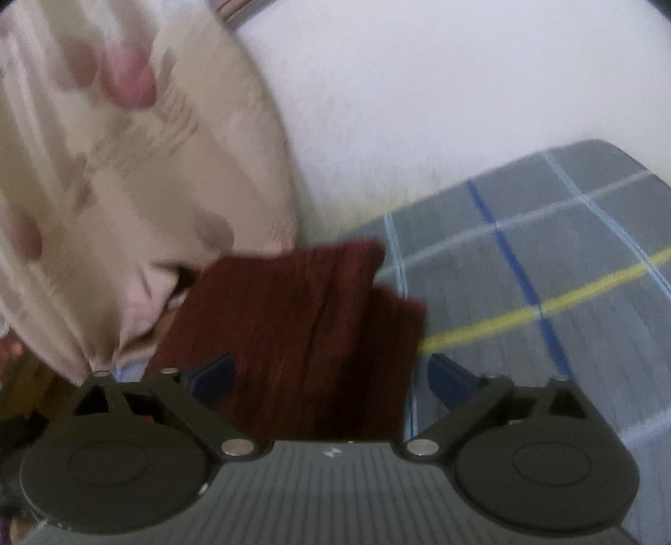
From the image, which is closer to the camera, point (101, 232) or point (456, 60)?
point (456, 60)

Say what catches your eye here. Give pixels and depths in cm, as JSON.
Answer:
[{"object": "plaid bed", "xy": [547, 273], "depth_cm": 19.6}]

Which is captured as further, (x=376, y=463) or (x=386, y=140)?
(x=386, y=140)

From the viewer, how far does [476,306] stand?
0.214 m

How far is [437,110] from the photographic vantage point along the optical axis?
312mm

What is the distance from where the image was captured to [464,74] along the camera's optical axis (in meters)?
0.278

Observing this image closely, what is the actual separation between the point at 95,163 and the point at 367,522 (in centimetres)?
47.0

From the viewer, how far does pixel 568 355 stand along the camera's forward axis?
0.475 feet

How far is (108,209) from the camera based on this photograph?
0.357 m

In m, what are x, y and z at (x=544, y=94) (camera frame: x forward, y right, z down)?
(0.264, 0.245, -0.211)

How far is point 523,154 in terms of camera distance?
31.5 cm

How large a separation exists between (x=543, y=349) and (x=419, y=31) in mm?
327

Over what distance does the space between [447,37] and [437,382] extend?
34.3 centimetres

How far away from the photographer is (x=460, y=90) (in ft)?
0.953

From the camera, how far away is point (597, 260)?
0.174 meters

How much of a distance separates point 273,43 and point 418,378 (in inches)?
14.65

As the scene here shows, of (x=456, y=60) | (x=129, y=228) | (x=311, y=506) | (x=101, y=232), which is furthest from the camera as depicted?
(x=101, y=232)

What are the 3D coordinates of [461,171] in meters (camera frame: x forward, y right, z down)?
(0.349, 0.153, -0.125)
